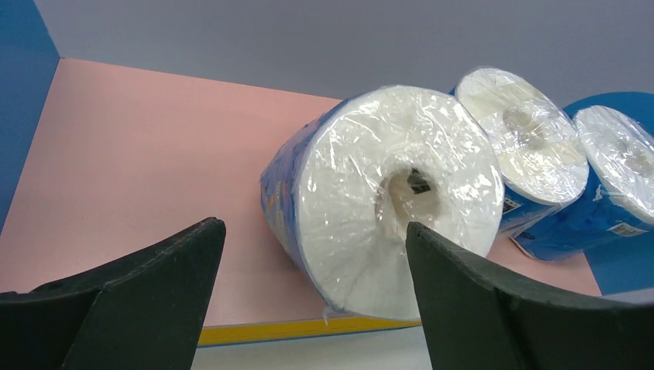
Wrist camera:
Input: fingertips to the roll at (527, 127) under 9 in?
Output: Yes
